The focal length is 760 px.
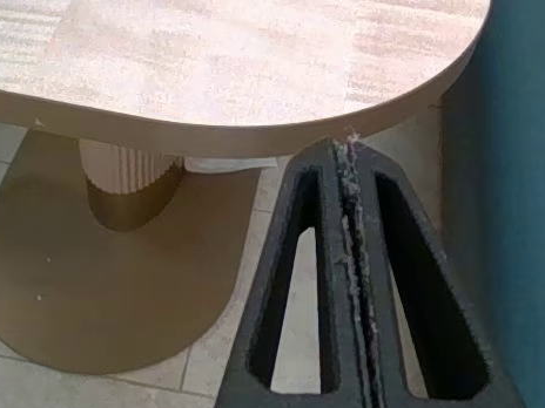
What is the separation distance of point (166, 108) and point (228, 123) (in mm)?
26

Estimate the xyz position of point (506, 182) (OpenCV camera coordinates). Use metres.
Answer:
(0.213, -0.020, 0.689)

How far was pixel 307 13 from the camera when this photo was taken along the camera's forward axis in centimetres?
35.1

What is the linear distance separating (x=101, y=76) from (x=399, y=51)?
0.132m

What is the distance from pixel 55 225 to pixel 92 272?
0.341 ft

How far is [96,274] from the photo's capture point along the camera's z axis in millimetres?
1125

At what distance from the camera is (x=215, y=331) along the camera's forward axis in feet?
3.525

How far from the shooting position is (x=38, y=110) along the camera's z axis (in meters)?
0.309

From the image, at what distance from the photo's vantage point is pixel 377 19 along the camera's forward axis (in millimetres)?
352

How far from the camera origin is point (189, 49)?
0.330 m

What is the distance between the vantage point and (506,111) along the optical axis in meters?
0.740

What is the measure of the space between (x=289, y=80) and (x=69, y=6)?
0.352 ft

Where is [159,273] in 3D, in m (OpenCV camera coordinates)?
(-0.170, 0.104, 1.136)

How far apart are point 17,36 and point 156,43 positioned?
0.197ft

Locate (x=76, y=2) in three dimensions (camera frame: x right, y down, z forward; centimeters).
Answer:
(-8.9, -9.2, 34.3)

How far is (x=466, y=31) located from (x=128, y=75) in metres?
0.158

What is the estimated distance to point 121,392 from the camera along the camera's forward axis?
1.002 meters

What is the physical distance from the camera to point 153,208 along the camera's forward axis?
1.168 meters
